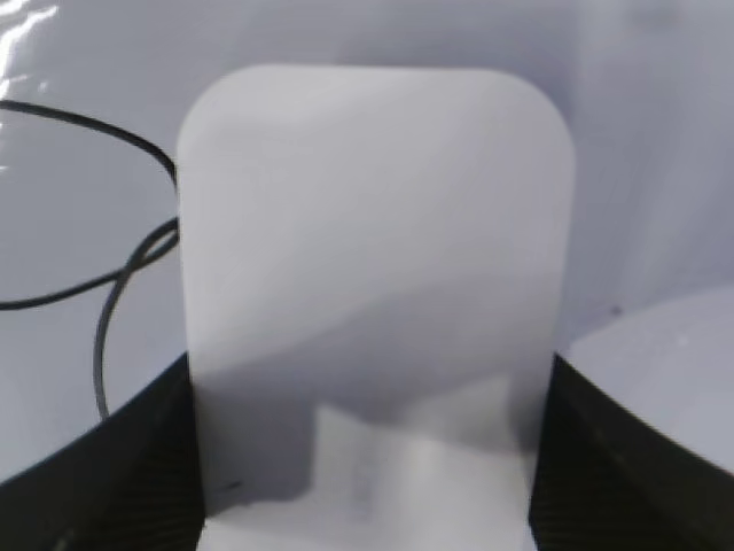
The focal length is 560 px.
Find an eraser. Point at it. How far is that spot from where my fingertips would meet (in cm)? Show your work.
Where the fingertips would meet: at (364, 372), depth ≈ 12.1 cm
Eraser: at (379, 264), depth ≈ 8.8 cm
Ahead = object depth - fingertip depth = 8.8 - 12.1 = -3.3 cm
Right of the fingertips ≈ 0.3 cm
Down from the fingertips ≈ -2.4 cm
Straight-line distance = sqrt(ahead^2 + right^2 + down^2) = sqrt((-3.3)^2 + 0.3^2 + (-2.4)^2) = 4.1 cm
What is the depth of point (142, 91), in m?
0.134
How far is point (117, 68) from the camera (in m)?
0.133
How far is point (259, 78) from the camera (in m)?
0.082
